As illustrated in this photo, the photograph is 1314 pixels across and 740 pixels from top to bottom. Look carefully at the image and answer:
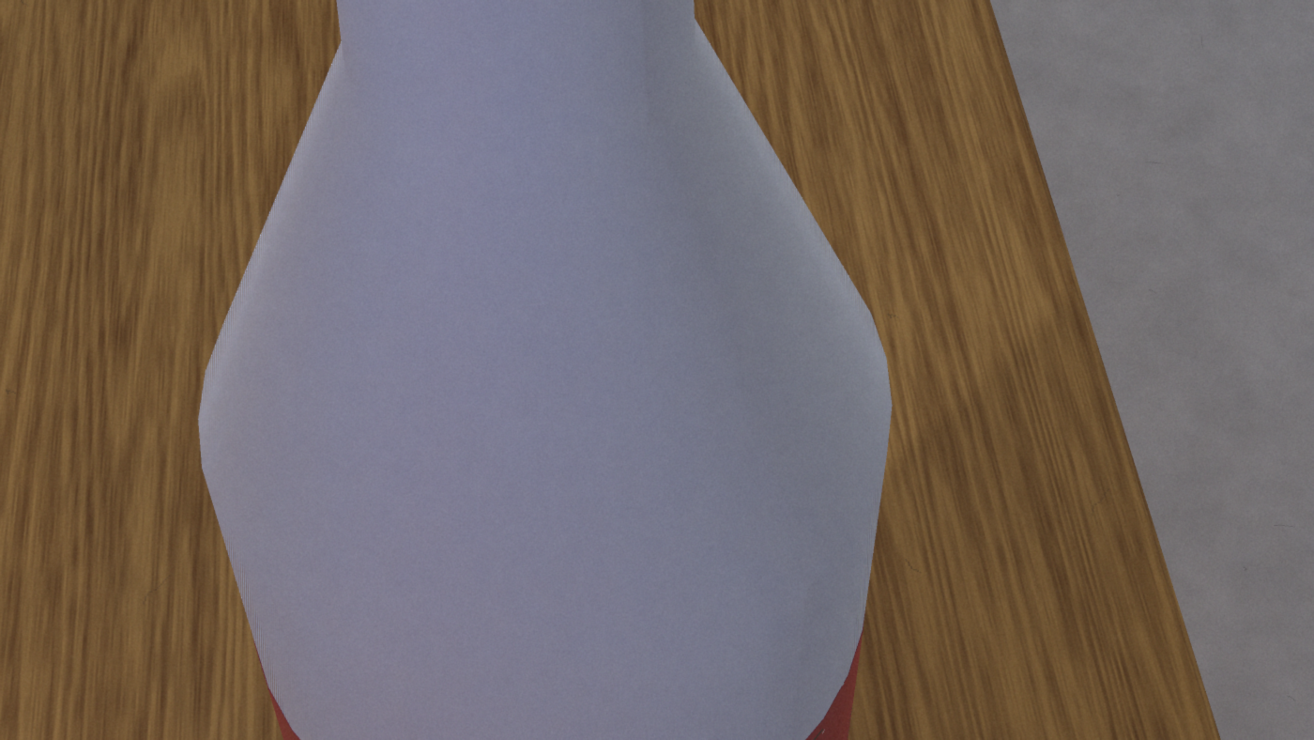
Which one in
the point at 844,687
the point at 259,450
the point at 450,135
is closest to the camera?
the point at 450,135

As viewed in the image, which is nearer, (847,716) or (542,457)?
(542,457)

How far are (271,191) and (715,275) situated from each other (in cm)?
32.9

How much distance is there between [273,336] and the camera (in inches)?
7.90

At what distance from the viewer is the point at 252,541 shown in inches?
8.28

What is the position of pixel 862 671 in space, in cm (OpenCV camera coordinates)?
(4.2, 6.1, 41.7)

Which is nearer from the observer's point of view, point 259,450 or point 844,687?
point 259,450

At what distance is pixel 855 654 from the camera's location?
24.7 cm

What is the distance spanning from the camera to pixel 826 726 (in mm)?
245

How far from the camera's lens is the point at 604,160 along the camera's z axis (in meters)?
0.178

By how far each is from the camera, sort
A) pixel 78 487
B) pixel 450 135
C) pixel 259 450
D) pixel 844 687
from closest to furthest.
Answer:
pixel 450 135
pixel 259 450
pixel 844 687
pixel 78 487

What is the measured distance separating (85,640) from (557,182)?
0.277 meters

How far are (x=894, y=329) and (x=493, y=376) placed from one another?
295 millimetres

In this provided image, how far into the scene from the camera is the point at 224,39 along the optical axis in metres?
0.535

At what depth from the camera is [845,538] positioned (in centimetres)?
21.3

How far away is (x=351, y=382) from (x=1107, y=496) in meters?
0.282

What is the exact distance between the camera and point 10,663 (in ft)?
1.375

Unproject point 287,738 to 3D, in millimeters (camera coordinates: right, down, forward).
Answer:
(-45, 45, 249)

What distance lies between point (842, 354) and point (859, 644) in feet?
0.168

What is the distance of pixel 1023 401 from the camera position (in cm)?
46.0

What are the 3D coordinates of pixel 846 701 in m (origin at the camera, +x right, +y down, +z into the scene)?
(0.023, 0.040, 0.251)

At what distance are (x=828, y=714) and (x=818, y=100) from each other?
29.9 centimetres
